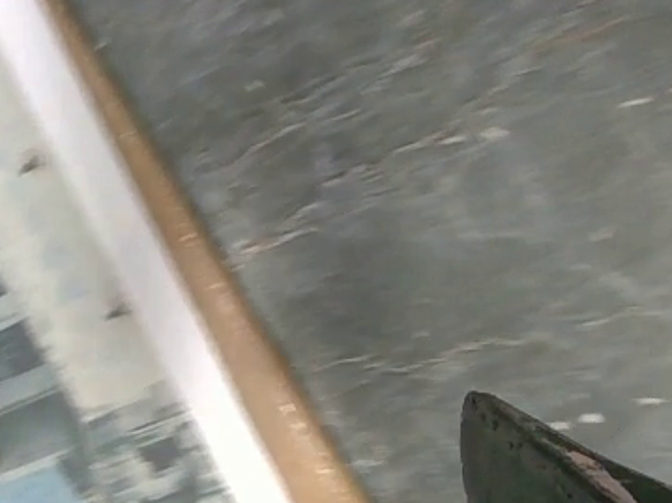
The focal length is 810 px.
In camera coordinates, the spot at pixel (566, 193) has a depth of 189 mm.
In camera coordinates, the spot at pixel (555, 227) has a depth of 190 mm.
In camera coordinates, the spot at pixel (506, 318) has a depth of 195 mm.
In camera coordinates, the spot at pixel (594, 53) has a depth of 182 mm.
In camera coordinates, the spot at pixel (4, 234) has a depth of 195 mm.
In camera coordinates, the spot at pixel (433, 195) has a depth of 190 mm.
